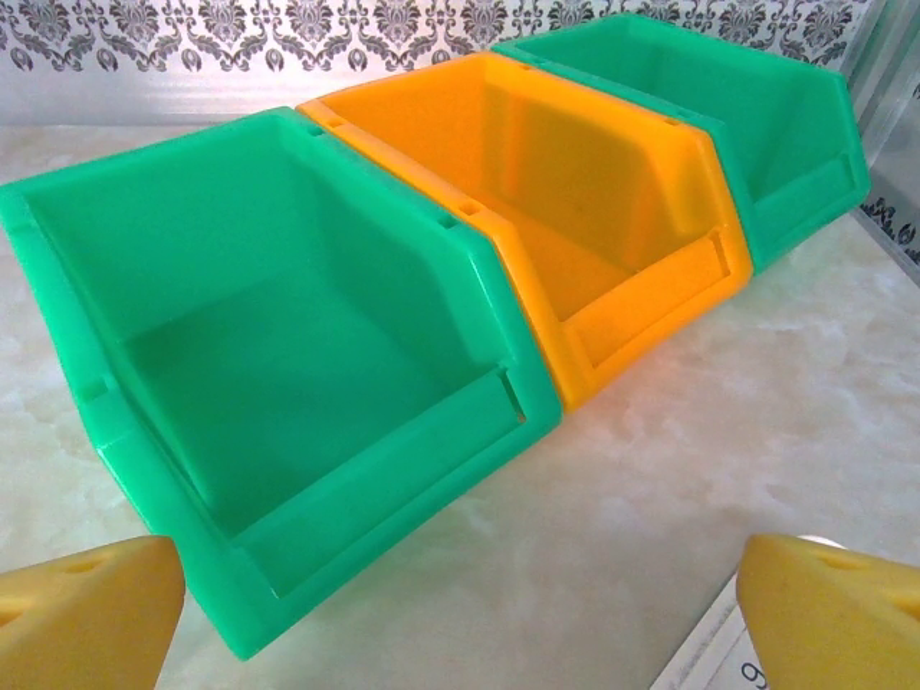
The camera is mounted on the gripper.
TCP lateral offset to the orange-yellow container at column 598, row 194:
Right 7.0 cm.
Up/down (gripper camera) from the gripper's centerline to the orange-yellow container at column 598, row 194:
Up.
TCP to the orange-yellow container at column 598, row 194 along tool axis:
22.0 cm.
